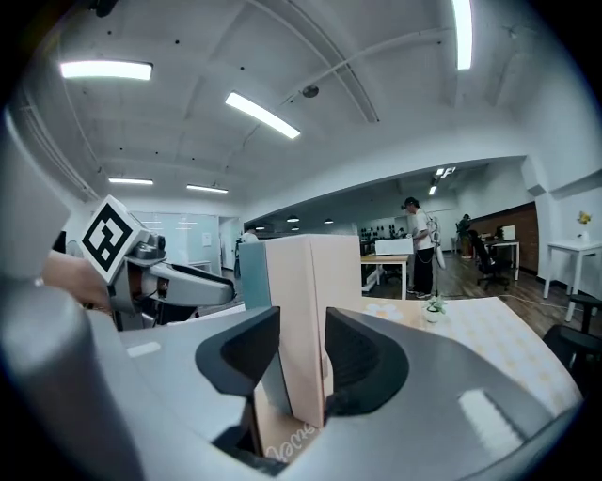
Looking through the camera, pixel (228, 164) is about 3.800 m away.
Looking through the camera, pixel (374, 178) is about 2.317 m away.
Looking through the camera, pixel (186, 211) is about 3.954 m away.
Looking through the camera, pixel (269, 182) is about 4.371 m away.
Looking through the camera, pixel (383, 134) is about 2.107 m away.
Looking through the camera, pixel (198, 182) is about 4.155 m away.
